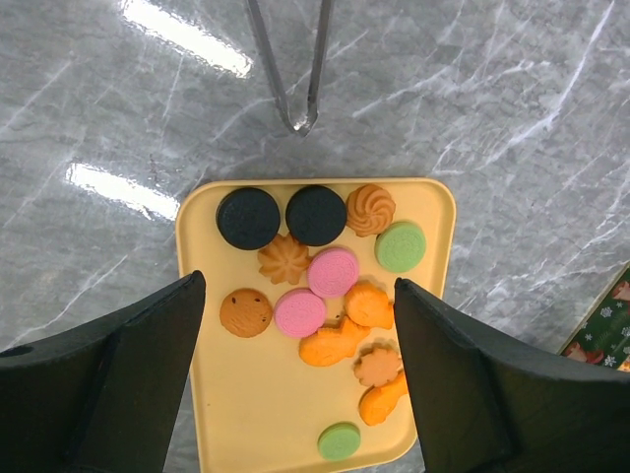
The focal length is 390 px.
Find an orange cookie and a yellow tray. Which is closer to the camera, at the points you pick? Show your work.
Orange cookie: at (246, 310), depth ≈ 31.0 cm
Yellow tray: at (266, 404), depth ≈ 35.7 cm
Comparison: 31.0 < 35.7
Closer to the camera: orange cookie
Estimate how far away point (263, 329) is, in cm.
32.0
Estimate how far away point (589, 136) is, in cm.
34.0
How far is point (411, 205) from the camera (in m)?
0.317
